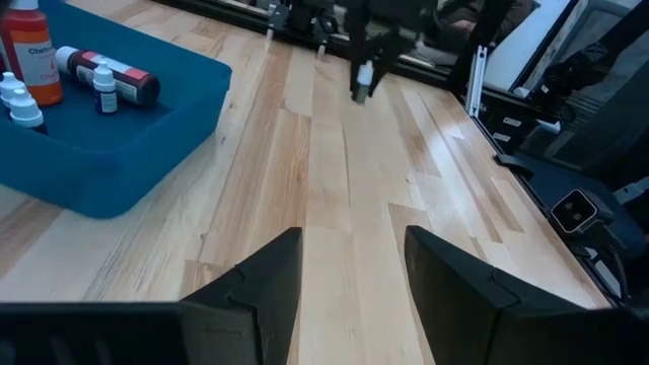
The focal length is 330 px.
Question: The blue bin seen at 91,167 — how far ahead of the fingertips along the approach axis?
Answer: 0.089 m

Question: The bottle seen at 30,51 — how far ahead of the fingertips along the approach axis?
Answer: 0.193 m

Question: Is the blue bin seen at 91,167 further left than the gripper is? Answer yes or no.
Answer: yes

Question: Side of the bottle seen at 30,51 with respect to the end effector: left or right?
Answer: left

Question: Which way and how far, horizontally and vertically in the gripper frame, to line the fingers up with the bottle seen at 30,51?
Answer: 0.256 m to the left, then 0.068 m up

